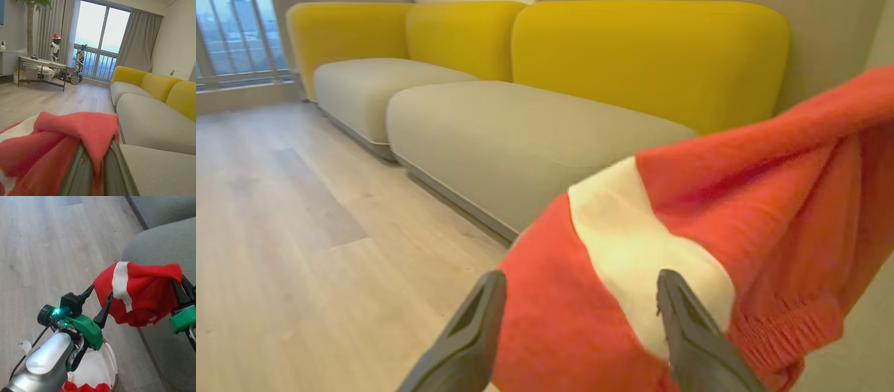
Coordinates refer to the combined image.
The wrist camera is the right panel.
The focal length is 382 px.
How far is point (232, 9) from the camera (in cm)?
271.0
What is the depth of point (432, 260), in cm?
110.9
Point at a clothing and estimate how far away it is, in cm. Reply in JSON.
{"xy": [757, 202], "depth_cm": 13.3}
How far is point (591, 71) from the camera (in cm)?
147.2
